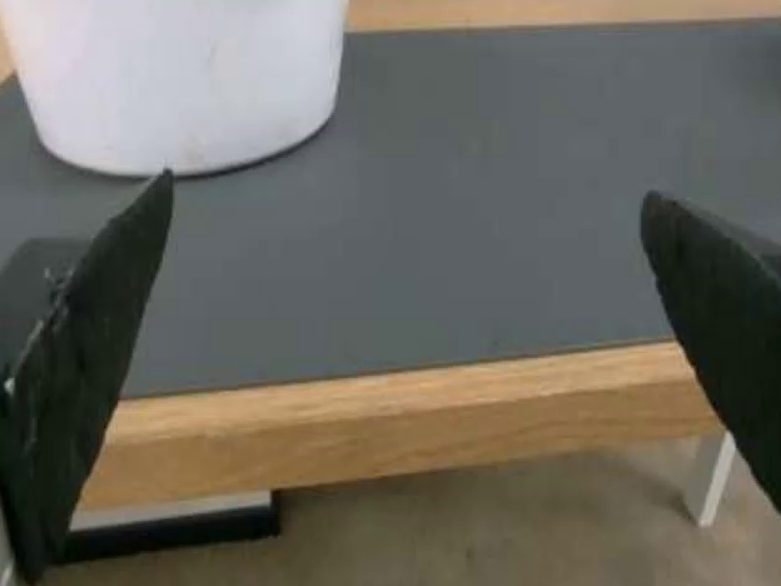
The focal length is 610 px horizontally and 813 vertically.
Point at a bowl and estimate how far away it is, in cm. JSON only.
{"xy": [170, 33], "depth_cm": 30.1}
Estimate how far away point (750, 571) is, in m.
1.07
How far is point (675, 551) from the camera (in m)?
1.10
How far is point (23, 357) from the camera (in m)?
0.08
